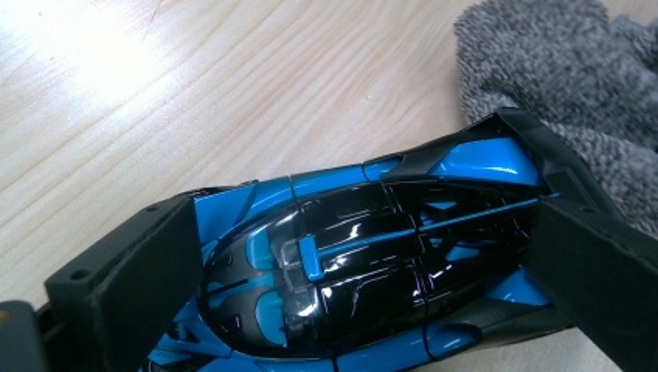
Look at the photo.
Looking at the blue toy car near <365, 256> and the surface at <236, 104>, the camera sits closer to the blue toy car near <365, 256>.
The range from the camera to the surface at <160, 75> is 15.8 centimetres.
The surface at <427, 276> lies at roughly 8.6 centimetres from the camera.
The distance from the camera to the surface at <576, 321> is 6.9 centimetres.
Between the surface at <377, 134> and the surface at <214, 346>, the lens is nearest to the surface at <214, 346>.
From the viewpoint of this photo, the surface at <348, 194> is 9.8 centimetres away.
The blue toy car near <365, 256> and the surface at <377, 134> are 7.5 centimetres apart.
